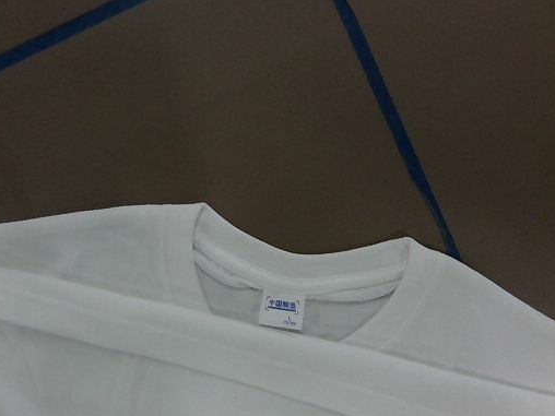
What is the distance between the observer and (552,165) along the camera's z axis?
0.365 meters

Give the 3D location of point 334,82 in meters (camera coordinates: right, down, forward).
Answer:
(0.039, -0.086, 0.345)

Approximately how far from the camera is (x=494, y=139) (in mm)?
360

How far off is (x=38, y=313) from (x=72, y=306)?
2.3 centimetres

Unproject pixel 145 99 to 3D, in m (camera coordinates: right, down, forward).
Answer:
(-0.089, -0.073, 0.334)

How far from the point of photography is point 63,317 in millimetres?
340

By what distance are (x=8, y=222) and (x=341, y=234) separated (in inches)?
8.96

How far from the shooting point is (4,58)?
0.322m

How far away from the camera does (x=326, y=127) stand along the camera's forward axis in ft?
1.140

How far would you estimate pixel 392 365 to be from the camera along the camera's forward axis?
362 millimetres

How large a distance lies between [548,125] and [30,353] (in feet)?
1.291

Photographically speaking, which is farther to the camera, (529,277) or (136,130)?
(529,277)

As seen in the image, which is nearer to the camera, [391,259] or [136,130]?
[136,130]

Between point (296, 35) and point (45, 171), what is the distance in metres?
0.193

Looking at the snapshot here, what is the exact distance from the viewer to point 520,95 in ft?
1.175

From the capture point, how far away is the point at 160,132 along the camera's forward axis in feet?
1.107

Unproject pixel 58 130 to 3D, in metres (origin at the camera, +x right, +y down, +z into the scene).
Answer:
(-0.147, -0.052, 0.330)

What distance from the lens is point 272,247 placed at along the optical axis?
13.91 inches

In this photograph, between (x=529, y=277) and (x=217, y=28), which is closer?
(x=217, y=28)

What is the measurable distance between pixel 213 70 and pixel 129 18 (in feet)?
0.214

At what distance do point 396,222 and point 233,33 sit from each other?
172 mm
